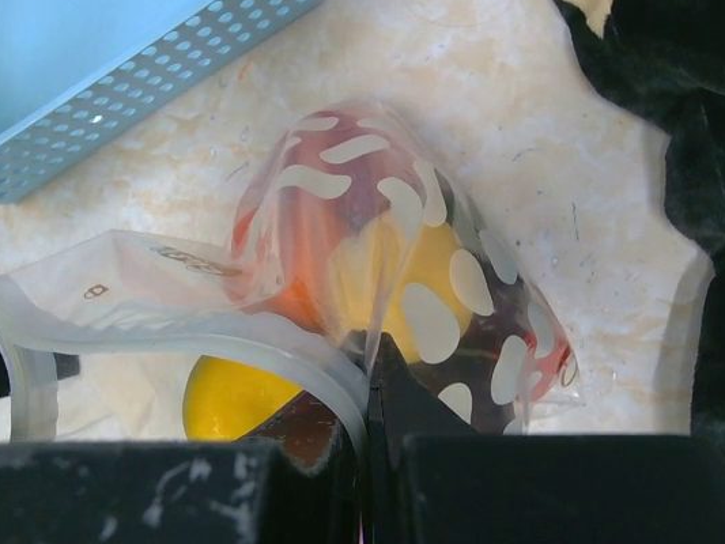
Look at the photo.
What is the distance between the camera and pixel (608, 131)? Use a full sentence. From where the picture was taken, pixel (608, 131) is about 33.5 centimetres away.
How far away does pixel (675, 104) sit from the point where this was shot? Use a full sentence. The camera is separated from pixel (675, 104) by 29.8 centimetres.
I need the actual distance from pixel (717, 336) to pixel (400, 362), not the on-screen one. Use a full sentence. Measured point to point, pixel (717, 336) and pixel (400, 362) are 26.9 centimetres apart.
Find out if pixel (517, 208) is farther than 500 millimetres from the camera no
